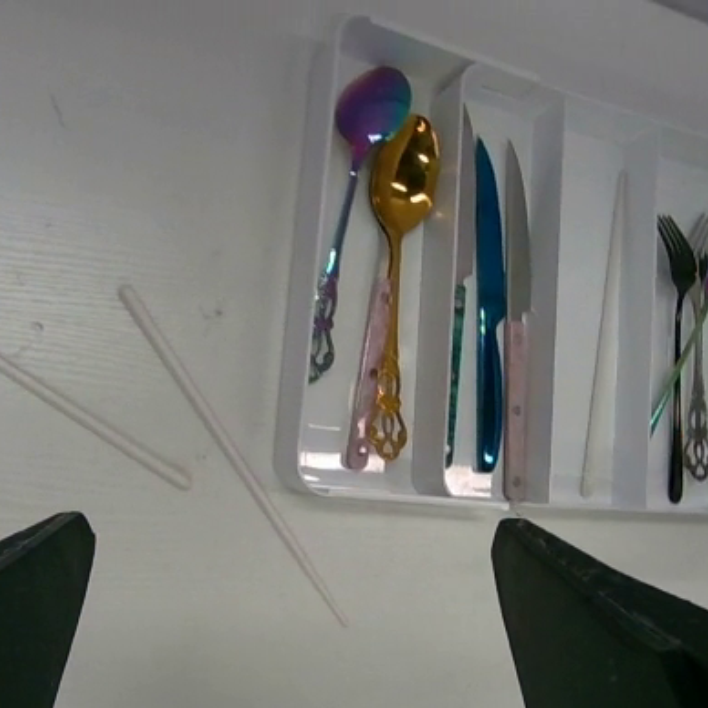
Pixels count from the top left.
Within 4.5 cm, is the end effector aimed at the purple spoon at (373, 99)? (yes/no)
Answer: no
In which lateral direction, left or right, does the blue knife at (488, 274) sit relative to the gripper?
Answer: right
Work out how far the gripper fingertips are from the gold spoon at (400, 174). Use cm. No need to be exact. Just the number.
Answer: 32
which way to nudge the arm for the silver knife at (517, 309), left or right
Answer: right
